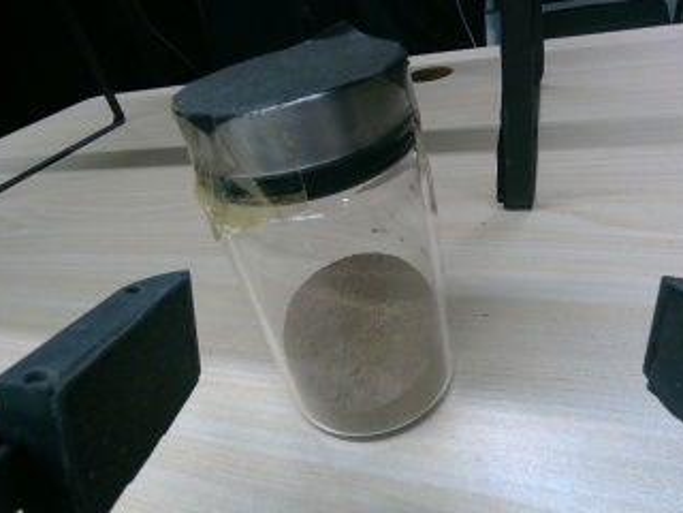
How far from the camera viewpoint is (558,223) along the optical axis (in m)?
0.212

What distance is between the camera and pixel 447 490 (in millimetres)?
127

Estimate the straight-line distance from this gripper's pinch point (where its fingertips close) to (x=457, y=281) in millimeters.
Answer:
92

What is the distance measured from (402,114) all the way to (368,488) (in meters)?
0.103

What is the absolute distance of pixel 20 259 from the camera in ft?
1.032

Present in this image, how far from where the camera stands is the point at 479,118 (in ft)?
1.107

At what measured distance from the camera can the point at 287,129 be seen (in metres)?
0.089

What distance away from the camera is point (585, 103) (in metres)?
0.319

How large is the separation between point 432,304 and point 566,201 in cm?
13.6

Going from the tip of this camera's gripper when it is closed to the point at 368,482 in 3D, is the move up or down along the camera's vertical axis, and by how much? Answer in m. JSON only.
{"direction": "down", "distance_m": 0.059}

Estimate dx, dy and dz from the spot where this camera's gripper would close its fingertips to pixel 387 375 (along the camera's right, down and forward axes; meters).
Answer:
(-0.004, 0.027, 0.019)

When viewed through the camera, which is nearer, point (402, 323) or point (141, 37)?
point (402, 323)

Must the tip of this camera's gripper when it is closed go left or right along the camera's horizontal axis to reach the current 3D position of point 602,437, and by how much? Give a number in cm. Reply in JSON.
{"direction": "right", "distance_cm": 5.8}

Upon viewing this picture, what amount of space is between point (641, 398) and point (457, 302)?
7.3 cm

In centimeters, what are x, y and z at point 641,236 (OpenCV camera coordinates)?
(13.1, -0.9, 19.2)

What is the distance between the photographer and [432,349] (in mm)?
137

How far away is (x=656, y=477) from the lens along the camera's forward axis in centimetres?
11.5

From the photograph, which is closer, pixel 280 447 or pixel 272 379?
pixel 280 447

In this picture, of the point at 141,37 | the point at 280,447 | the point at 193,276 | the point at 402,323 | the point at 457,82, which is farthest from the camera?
the point at 141,37

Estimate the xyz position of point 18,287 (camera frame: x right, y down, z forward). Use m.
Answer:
(-0.188, 0.018, 0.284)

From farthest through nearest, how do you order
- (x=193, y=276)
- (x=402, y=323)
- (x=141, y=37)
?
(x=141, y=37), (x=193, y=276), (x=402, y=323)

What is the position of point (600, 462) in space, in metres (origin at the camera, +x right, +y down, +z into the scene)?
(0.071, 0.057, 0.122)

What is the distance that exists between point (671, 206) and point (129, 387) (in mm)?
231

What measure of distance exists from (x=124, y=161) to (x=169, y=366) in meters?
0.408

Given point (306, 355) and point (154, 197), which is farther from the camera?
point (154, 197)

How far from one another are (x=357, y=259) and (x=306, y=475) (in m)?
0.075

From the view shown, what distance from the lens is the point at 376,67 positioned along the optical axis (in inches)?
3.71
